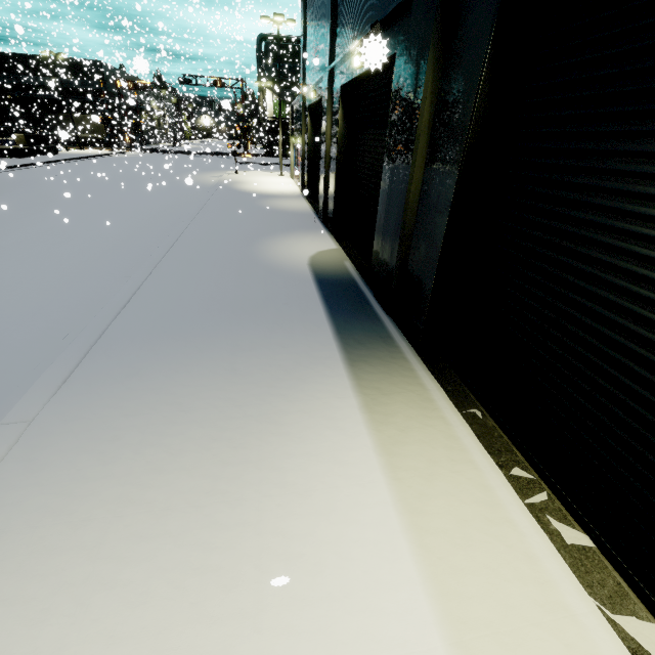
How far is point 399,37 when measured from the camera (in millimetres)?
5797

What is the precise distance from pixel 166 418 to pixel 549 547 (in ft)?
13.2

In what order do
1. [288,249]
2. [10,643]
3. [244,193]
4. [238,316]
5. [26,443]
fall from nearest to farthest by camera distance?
[10,643], [26,443], [238,316], [288,249], [244,193]

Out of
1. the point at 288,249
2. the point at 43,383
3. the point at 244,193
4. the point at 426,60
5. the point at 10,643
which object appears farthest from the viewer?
the point at 244,193

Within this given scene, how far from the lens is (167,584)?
2441 millimetres

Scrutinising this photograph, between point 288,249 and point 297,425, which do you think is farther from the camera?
point 288,249

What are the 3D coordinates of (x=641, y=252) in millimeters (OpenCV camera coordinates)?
(2411, -578, 2518)

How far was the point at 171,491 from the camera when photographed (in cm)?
306

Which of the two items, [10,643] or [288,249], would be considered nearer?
[10,643]

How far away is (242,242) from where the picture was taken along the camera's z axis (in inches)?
405

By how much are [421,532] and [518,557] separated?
0.79 m

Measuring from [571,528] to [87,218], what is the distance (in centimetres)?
1660

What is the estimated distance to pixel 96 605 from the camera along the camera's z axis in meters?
2.31

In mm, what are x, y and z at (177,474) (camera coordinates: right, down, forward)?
(-1476, 1446, 3225)

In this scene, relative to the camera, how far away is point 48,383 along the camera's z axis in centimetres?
422

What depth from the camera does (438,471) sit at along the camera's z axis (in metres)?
3.41

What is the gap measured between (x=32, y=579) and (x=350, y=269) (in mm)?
7577

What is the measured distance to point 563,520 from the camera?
10.4 ft

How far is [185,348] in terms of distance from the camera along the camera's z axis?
16.7ft

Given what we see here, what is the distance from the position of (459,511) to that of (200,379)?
11.3 ft

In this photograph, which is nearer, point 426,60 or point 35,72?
point 426,60

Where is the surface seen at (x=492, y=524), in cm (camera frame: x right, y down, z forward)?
(150, 178, 296)

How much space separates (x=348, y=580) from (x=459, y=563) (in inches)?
36.3
